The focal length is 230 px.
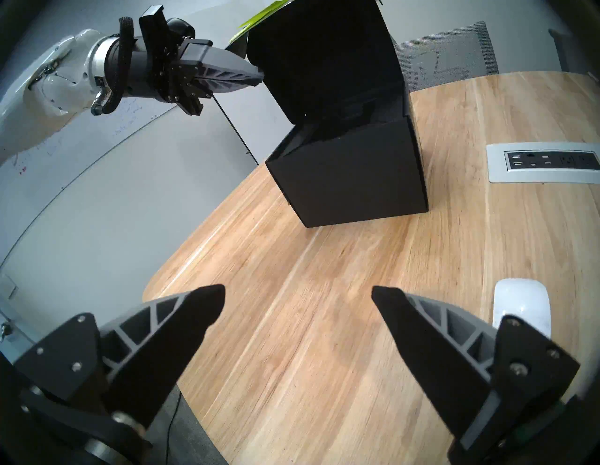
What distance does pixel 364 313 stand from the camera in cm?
26.8

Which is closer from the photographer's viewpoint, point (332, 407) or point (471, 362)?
point (471, 362)

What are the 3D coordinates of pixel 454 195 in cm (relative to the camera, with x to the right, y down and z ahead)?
(24.4, -4.9, 33.1)

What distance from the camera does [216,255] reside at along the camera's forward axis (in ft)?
1.829

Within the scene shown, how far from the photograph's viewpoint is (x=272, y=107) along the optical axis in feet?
7.177

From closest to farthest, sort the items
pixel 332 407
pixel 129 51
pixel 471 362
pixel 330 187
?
pixel 471 362, pixel 129 51, pixel 332 407, pixel 330 187

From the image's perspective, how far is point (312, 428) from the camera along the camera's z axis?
19.9 cm

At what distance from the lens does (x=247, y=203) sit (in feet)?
2.310

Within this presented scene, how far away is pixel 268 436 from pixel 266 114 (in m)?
2.346

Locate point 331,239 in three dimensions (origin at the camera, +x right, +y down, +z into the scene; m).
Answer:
(0.061, 0.023, 0.394)

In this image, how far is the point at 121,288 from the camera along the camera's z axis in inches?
62.26

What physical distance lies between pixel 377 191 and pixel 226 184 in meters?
2.027

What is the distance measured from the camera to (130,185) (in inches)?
62.99

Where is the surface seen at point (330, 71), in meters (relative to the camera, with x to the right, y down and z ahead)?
(0.065, -0.303, 0.419)

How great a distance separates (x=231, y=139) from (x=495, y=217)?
2268 millimetres

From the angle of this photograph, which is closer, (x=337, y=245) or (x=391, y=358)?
(x=391, y=358)

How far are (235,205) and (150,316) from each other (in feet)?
2.263

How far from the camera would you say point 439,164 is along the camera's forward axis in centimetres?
40.1

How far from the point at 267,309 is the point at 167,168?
73.27 inches

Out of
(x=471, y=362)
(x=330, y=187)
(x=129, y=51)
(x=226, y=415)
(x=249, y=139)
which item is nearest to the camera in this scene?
(x=471, y=362)

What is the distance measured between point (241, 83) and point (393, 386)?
0.341m

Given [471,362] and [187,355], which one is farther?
[187,355]

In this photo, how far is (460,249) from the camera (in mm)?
264
